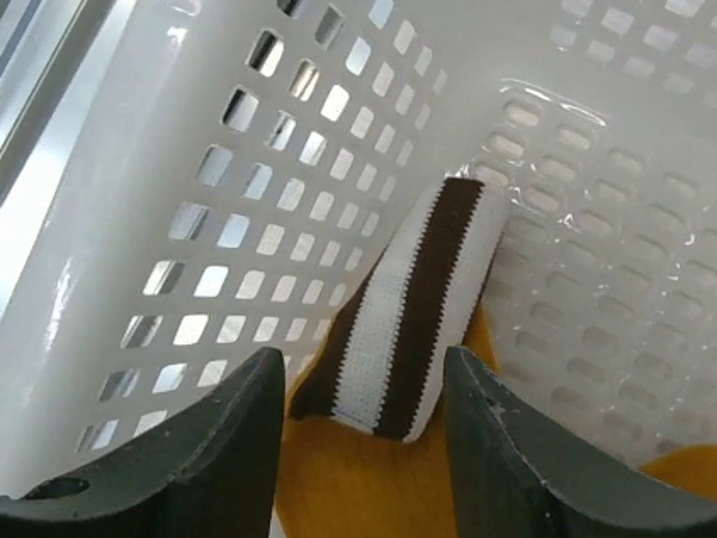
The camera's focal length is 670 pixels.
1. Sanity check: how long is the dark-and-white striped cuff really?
approx. 0.068 m
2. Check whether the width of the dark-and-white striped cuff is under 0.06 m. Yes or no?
yes
